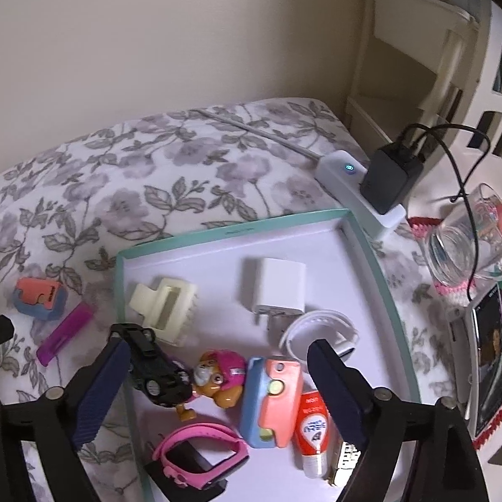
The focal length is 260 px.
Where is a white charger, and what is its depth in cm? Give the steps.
Pixel: (279, 291)
Endpoints: (255, 285), (305, 290)
Apparent size = sqrt((305 - 255)**2 + (290 - 285)**2) = 50 px
Physical size ~ 4.1 cm
Depth = focal length * physical size / apparent size = 260 * 4.1 / 50 = 21.3 cm
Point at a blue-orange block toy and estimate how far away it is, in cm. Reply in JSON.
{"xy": [38, 298], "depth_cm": 22.7}
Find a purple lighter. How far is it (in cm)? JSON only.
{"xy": [77, 319], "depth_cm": 22.3}
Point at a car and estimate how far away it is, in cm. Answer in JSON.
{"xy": [161, 377], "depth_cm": 15.3}
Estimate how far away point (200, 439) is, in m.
0.177
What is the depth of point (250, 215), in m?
0.272
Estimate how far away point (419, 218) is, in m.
0.260
